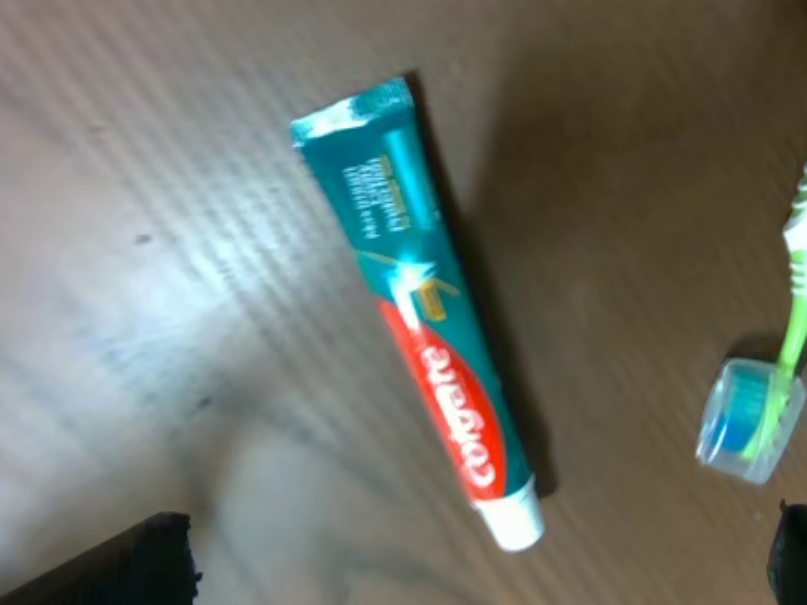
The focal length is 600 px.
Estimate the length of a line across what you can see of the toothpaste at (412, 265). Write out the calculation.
Actual size ≈ 14.5 cm
Edge pixels: (344, 99), (527, 547)
Size in pixels = √((527 - 344)² + (547 - 99)²) = 484 px
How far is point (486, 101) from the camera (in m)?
0.163
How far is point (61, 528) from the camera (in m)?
0.220
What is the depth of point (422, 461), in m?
0.206
